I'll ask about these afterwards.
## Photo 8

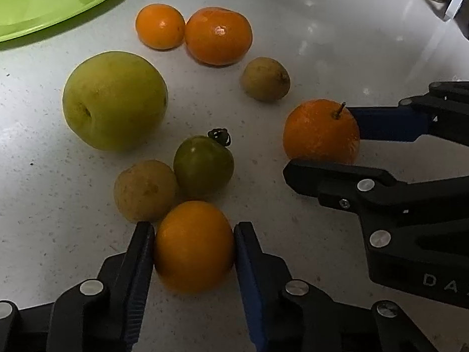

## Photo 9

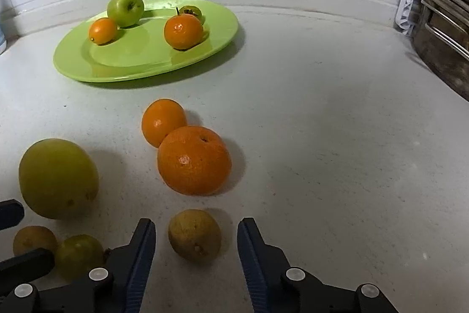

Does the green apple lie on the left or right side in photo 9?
left
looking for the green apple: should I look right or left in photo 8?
left
